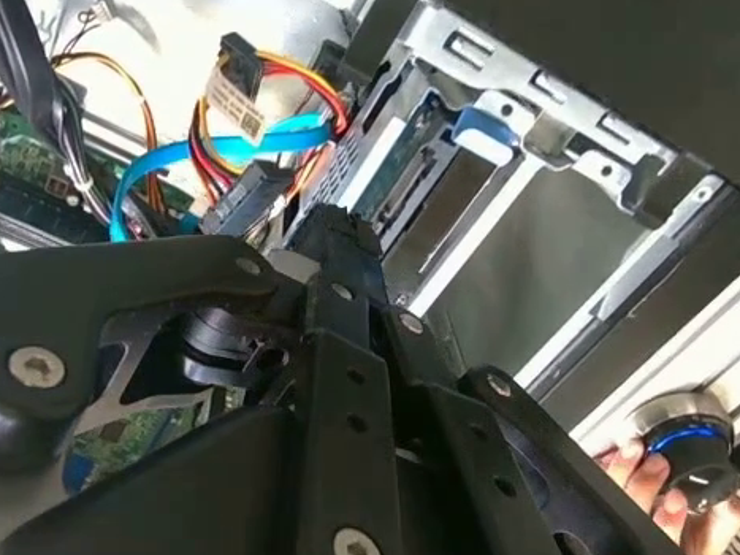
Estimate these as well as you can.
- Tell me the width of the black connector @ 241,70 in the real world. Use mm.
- 12 millimetres
